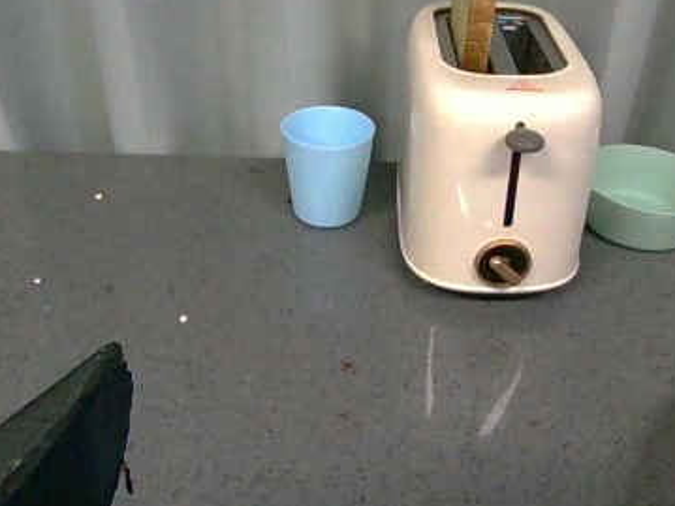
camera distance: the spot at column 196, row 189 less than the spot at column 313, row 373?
No.
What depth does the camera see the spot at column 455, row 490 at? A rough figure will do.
17 inches.
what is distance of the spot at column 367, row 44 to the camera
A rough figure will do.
28 inches.
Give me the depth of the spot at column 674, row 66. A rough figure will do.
28 inches.
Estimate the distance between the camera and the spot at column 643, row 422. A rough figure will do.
18 inches.
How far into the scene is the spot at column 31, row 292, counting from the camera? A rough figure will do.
22 inches.
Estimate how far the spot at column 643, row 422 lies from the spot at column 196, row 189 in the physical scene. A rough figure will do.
17 inches.
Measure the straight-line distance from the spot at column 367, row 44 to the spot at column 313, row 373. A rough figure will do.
14 inches.
